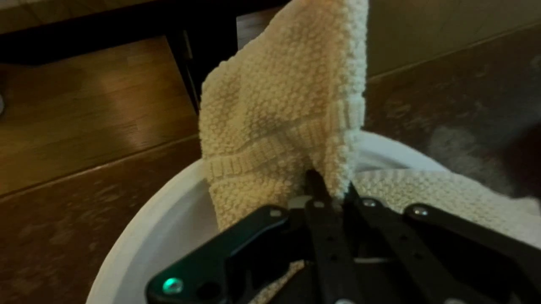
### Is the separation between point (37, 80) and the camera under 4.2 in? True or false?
False

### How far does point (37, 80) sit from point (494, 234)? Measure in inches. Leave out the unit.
12.3

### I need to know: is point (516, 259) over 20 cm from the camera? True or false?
False

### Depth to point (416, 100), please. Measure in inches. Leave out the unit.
10.0

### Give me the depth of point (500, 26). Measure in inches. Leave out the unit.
11.6

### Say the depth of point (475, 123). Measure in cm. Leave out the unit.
24.7

